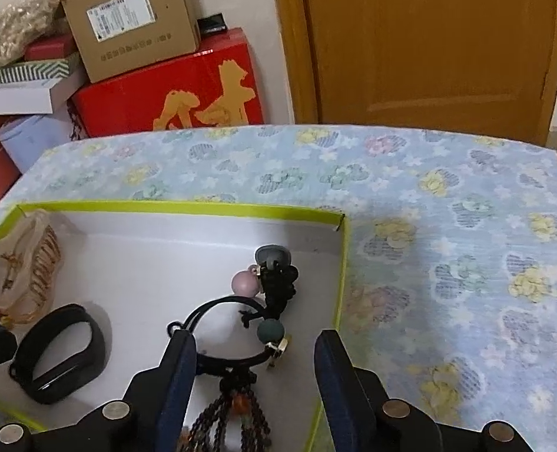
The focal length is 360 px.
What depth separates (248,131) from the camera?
13.18 inches

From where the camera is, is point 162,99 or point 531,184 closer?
point 531,184

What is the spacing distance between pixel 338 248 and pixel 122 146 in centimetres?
27.5

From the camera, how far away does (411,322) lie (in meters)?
0.176

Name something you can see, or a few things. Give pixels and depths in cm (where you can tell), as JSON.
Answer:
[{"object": "black band", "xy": [61, 353]}, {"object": "pink bead", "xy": [245, 284], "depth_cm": 19.2}, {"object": "tray", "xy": [152, 272], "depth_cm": 22.3}]

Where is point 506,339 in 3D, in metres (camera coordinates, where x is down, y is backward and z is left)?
(0.057, -0.158, -0.122)

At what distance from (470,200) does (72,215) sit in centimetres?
29.9

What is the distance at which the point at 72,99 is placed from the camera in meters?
0.669

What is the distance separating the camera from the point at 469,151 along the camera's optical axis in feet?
0.897

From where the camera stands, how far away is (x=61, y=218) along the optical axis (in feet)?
0.843

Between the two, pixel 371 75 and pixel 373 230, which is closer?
pixel 373 230

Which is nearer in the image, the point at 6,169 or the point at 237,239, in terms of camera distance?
the point at 237,239

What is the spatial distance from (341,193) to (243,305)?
0.361 ft

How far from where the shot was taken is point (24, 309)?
0.190m

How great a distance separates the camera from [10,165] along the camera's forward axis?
0.711m

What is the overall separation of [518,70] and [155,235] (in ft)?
3.737

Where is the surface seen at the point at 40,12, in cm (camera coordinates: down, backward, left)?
(-42.8, -50.0, 44.7)

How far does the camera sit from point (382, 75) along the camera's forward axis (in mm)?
869
